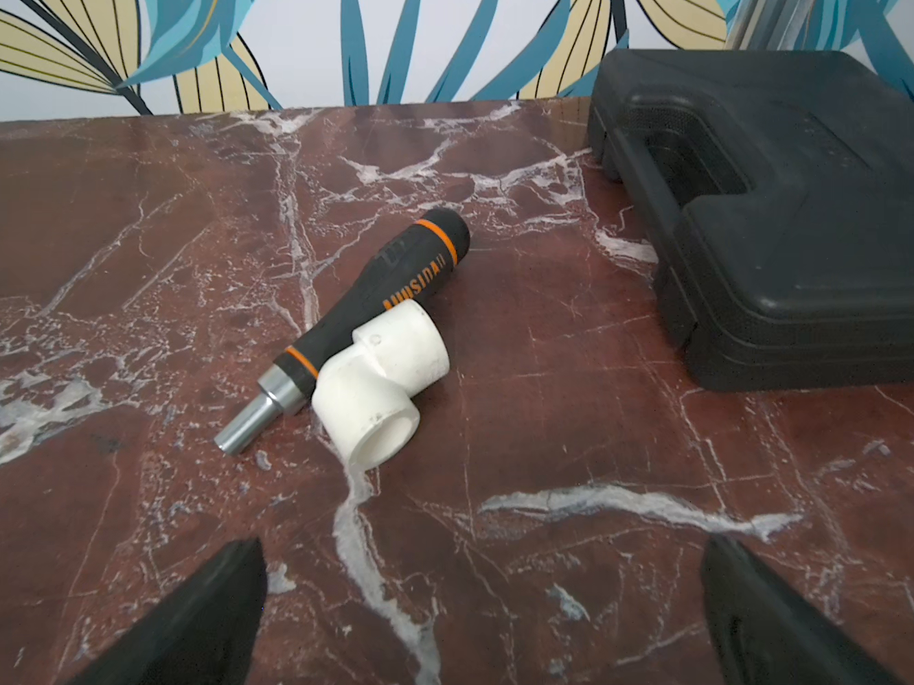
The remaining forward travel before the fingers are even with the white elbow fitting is 0.101 meters.
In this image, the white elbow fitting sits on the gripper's left.
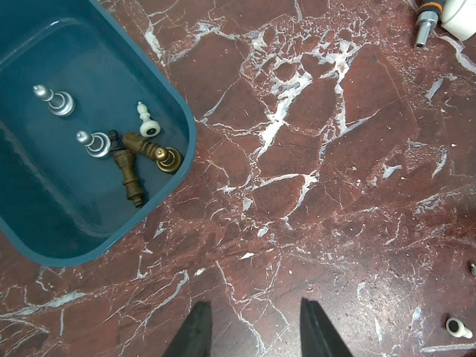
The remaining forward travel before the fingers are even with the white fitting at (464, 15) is 0.278 meters.
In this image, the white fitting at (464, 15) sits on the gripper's right.
